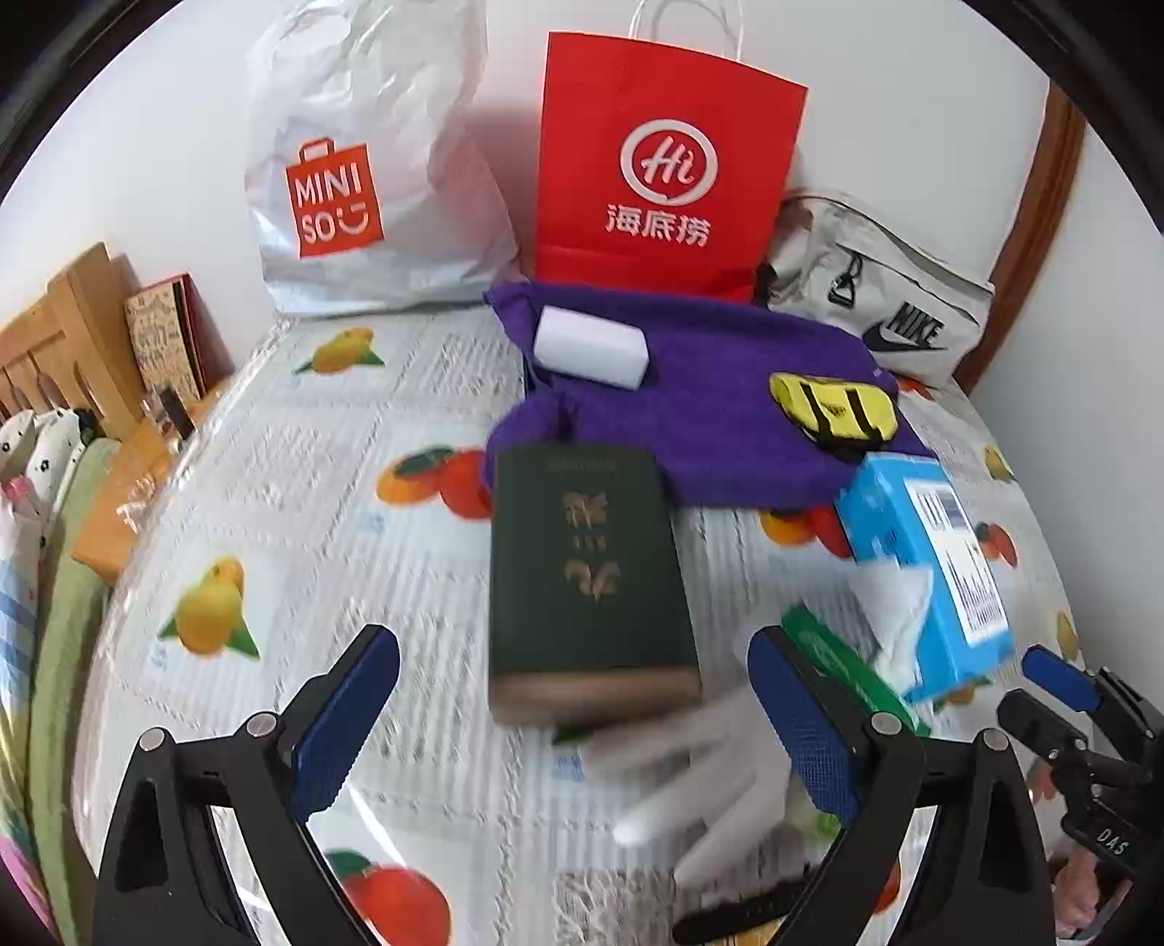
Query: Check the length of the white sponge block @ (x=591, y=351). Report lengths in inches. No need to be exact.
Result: 3 inches
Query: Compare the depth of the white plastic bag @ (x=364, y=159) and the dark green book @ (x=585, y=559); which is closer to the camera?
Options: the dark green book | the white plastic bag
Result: the dark green book
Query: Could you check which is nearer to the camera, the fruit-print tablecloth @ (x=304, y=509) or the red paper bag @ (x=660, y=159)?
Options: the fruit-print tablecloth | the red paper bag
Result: the fruit-print tablecloth
